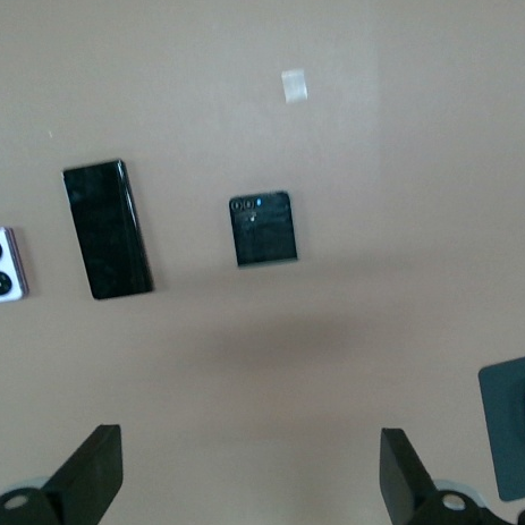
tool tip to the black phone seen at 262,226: 0.361m.
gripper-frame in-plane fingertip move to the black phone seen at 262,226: 0.011m to the left; 0.084m up.
